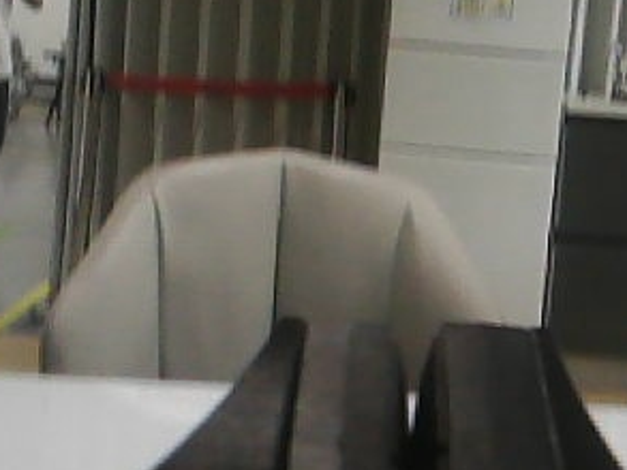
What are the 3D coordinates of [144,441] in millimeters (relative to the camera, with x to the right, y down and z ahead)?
(-121, 149, 792)

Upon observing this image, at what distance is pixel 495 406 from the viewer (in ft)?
0.33

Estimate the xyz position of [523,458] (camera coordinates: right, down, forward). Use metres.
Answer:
(0.018, 0.019, 0.091)

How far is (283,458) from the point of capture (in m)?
0.09

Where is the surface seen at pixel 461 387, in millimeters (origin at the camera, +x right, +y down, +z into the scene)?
(14, 15, 103)

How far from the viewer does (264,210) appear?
3.989 ft

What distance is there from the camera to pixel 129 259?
1.13m

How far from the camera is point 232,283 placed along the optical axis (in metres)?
1.19

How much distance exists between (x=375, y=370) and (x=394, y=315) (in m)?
1.06

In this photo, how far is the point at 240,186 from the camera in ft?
3.98

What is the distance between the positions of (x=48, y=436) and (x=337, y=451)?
73.4 cm

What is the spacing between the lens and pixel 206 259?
3.876ft

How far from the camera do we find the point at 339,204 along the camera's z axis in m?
1.21

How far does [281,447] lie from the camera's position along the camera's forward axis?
0.09m
